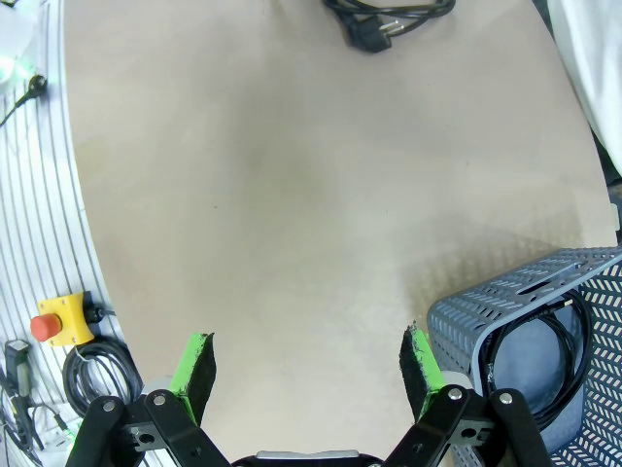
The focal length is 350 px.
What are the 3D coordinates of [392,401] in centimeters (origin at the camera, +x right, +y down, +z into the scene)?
(8.5, 16.8, 33.5)

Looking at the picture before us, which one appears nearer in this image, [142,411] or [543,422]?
[142,411]

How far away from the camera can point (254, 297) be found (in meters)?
0.329

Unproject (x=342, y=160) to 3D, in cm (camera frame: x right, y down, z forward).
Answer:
(3.0, -7.6, 32.6)

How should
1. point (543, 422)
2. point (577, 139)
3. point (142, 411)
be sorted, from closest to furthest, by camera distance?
point (142, 411), point (543, 422), point (577, 139)

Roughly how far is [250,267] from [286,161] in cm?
10.5

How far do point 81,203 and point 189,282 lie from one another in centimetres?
28.9

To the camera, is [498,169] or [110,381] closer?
[498,169]

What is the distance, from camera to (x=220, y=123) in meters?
0.322

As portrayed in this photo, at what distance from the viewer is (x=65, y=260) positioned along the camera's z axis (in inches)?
18.37

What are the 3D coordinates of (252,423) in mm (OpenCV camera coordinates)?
(-62, 193, 334)

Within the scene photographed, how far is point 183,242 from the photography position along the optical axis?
0.326 m

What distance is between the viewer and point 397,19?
303 millimetres

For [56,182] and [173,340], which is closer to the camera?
[173,340]

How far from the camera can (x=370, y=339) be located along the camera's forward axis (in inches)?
13.09

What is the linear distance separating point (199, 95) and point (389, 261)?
24.9 centimetres

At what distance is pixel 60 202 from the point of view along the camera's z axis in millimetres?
462

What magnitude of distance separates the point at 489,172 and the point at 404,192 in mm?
98

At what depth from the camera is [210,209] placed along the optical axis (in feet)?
1.068

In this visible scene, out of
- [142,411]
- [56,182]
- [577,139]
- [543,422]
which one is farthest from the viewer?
[56,182]

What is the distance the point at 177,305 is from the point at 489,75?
412 mm

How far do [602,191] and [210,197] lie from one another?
0.464 meters

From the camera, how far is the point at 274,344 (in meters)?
0.331
